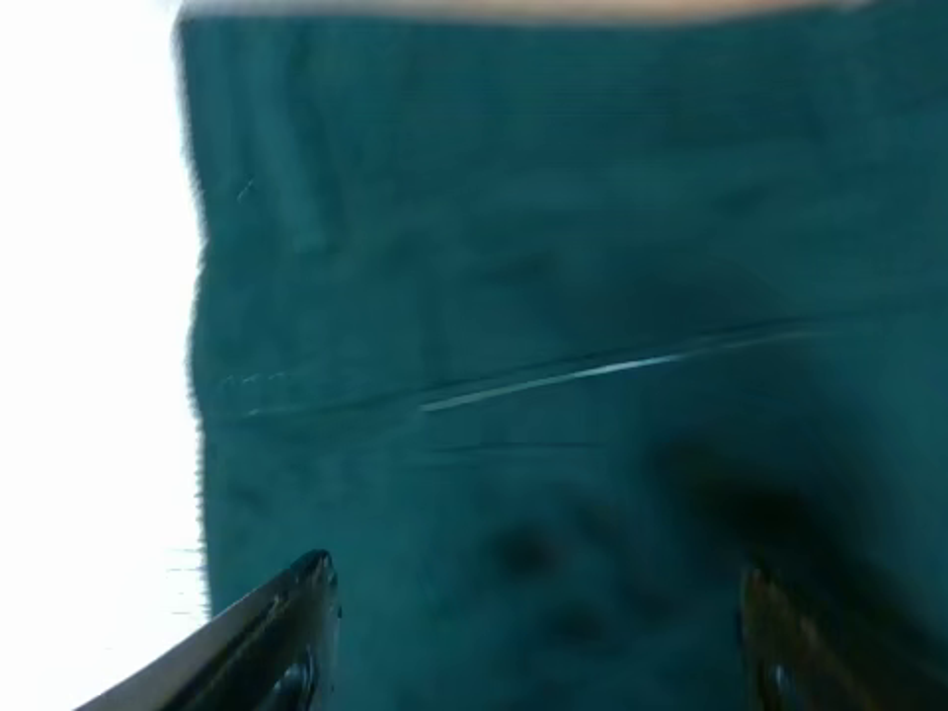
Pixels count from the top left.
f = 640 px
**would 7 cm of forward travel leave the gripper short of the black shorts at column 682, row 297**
yes

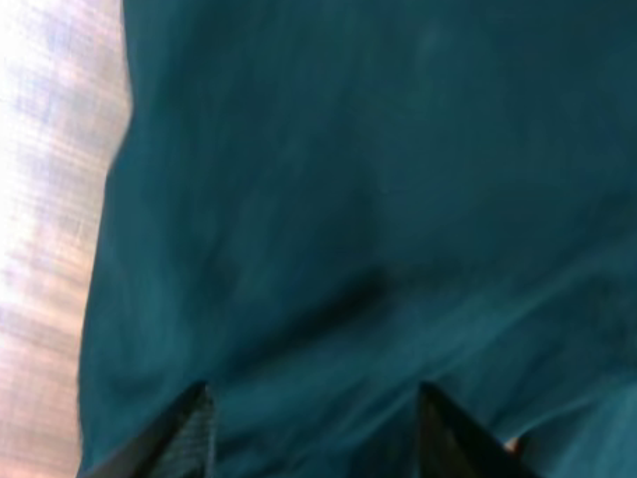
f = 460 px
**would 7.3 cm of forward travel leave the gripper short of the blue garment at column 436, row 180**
yes

